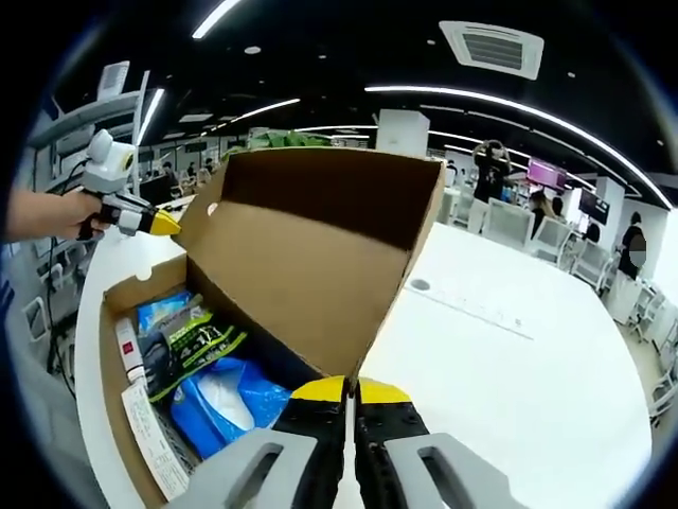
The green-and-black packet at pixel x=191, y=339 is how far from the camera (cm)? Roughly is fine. 18 cm
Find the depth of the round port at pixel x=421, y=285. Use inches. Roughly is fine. 16 in
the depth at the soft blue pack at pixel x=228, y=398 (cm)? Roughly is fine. 12 cm
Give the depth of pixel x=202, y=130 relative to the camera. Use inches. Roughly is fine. 165 in
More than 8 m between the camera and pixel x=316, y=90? no
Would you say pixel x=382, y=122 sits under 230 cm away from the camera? no
